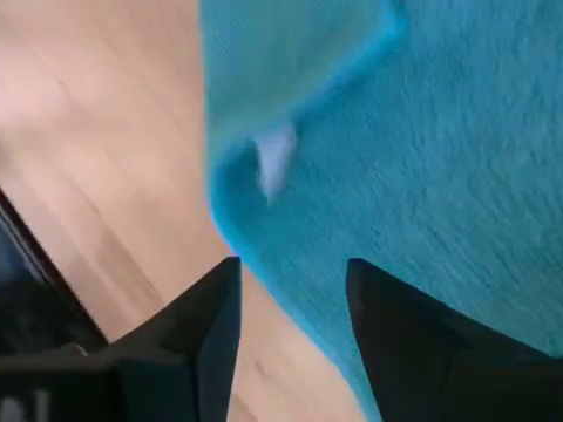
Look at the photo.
- distance camera the spot at (99, 149)
Give it in mm.
= 227
- Distance from camera to the spot at (223, 189) minus distance to the spot at (333, 77): what is it? Give it in mm.
= 30
- In this image, is the spot at (436, 217) over 50mm away from the camera? Write 1 for yes and 0 for no.
= 1
